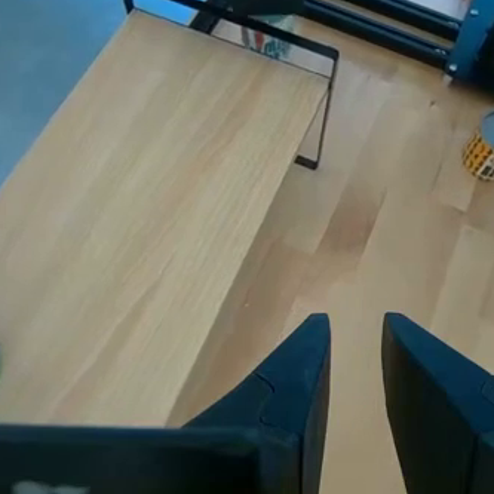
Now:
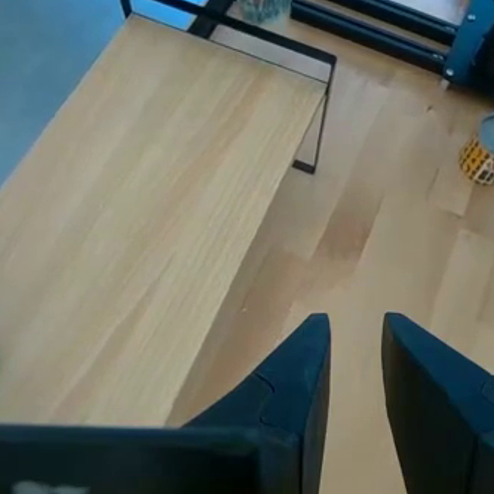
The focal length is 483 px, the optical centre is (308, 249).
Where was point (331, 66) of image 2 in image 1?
[334, 60]
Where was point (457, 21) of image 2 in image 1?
[460, 16]
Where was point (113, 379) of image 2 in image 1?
[116, 375]
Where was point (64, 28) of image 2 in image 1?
[65, 24]
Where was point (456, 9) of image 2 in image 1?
[458, 4]
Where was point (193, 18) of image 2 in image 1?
[195, 13]
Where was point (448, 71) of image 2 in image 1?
[451, 67]
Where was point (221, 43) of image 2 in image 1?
[223, 39]
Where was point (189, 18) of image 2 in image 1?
[191, 13]
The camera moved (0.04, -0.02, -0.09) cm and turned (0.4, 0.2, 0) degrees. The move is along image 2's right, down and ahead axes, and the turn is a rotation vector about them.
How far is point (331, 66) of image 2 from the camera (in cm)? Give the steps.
In image 1: (334, 60)
Lens distortion: small
Corrected for the turn = (334, 60) rotated by (-0.4, -0.2, 0) degrees = (332, 64)
Shift in y = 64 - 66 = -2 px, too small to triangulate
Estimated depth ≈ 40.8 cm
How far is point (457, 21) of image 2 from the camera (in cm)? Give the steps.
In image 1: (460, 16)
Lens distortion: small
Corrected for the turn = (460, 16) rotated by (-0.4, -0.2, 0) degrees = (458, 20)
Shift in x = 458 - 457 = 1 px, too small to triangulate
Estimated depth ≈ 66.6 cm
